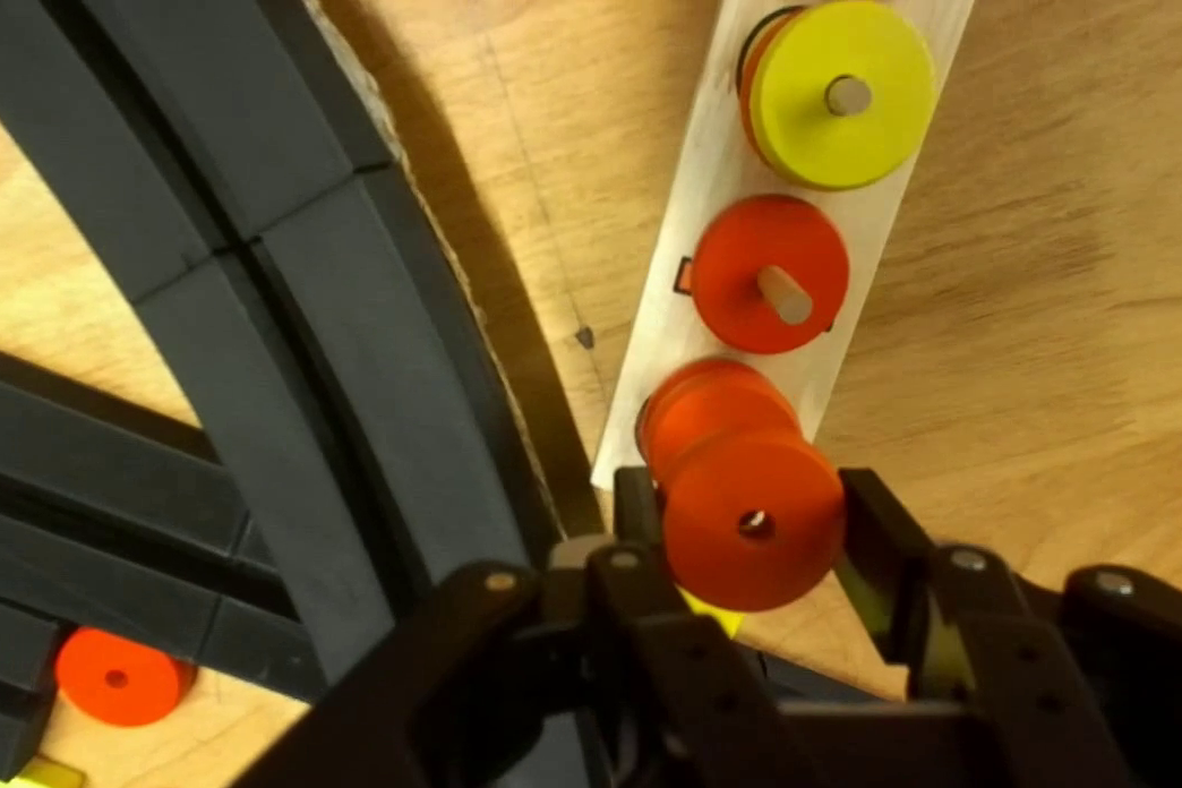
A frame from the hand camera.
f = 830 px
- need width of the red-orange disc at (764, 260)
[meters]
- Approx. 0.037 m
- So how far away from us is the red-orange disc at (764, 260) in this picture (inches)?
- Approx. 7.5 in
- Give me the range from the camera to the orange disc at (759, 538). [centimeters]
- Approx. 16.1 cm
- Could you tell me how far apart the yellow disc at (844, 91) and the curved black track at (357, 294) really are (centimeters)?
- Approx. 10.6 cm
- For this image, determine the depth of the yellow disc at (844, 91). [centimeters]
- Approx. 16.5 cm
